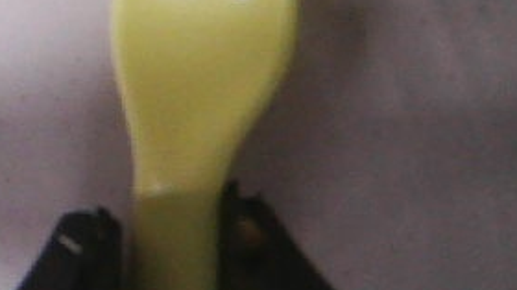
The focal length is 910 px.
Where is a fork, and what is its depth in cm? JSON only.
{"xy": [204, 6], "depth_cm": 11.0}
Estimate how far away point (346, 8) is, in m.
0.122
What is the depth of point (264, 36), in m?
0.109
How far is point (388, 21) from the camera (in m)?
0.122
